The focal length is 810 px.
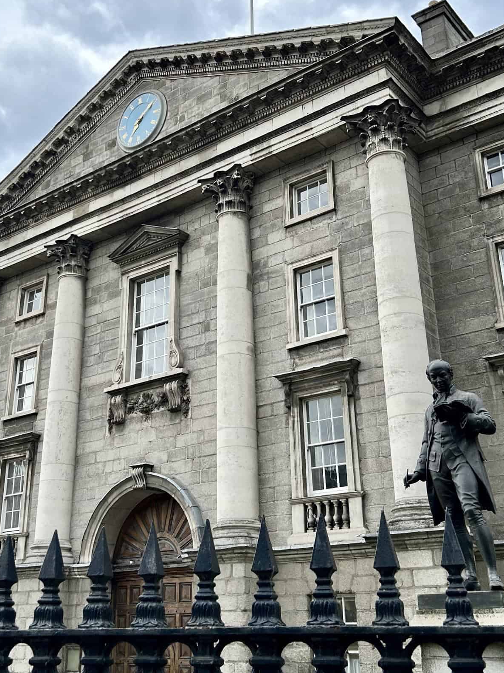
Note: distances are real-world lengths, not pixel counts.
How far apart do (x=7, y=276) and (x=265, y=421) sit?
532 inches

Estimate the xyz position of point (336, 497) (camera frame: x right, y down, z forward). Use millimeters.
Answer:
(1906, 3626, 18776)

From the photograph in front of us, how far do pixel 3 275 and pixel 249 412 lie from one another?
1328 cm

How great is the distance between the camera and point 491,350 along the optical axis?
18775mm

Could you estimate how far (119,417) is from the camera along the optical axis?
77.2ft

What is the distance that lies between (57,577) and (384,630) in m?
1.48

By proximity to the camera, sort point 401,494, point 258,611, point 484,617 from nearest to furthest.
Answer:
point 258,611
point 484,617
point 401,494

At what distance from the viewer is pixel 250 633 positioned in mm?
3355

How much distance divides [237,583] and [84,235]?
12697 mm

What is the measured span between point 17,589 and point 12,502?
3116mm

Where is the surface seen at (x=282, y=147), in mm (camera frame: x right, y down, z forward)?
(821, -5150, 21868)

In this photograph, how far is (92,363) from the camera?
994 inches

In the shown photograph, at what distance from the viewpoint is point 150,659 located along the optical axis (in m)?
3.57

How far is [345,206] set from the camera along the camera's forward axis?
20892 millimetres

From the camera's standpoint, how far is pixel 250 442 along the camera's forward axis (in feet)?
66.2

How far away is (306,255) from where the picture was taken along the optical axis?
21229 mm

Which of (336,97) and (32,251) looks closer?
(336,97)

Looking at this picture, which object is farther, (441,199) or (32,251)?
(32,251)

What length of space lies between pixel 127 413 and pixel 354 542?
8.29 m

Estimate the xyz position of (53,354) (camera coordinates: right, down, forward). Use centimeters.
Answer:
(-627, 56, 2533)

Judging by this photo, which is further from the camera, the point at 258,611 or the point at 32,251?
the point at 32,251

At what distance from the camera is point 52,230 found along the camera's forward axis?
90.4 ft

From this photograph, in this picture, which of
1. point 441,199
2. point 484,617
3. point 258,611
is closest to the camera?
point 258,611
